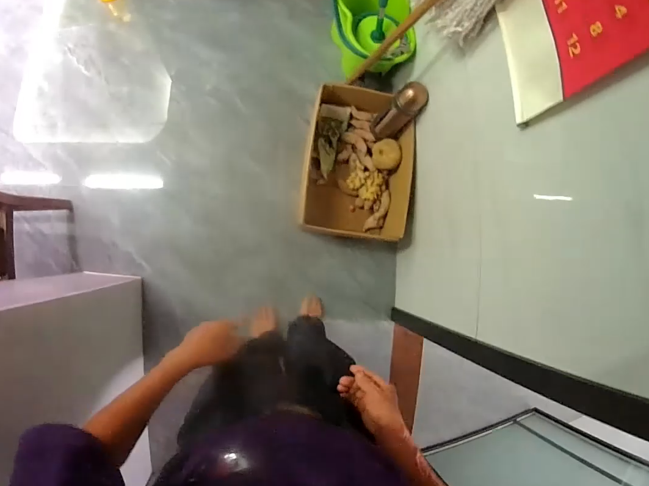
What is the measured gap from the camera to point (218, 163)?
1.28 meters

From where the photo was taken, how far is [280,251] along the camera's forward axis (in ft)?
4.27

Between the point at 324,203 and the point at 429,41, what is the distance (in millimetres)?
664

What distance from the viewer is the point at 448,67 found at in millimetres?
978

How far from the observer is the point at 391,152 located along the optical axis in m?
1.30

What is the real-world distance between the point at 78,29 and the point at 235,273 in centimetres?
128.6

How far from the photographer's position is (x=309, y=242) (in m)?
1.32

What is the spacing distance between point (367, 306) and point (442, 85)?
0.80 m

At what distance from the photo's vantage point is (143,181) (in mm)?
1221

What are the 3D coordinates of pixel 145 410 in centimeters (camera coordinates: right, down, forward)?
(-21.9, 22.5, 41.2)

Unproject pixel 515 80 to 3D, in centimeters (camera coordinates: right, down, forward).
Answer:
(40.4, -31.3, 65.0)

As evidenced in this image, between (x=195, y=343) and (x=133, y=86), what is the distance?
1.21 m

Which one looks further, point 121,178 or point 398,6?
point 121,178

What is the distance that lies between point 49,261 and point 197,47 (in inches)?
41.47

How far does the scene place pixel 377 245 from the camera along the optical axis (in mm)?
1372

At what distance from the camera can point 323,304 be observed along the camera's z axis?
1.33m

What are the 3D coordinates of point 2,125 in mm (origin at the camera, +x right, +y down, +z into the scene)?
(-1371, -464, 1113)

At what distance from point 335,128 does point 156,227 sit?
0.73 m

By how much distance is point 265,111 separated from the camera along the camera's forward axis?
51.96 inches
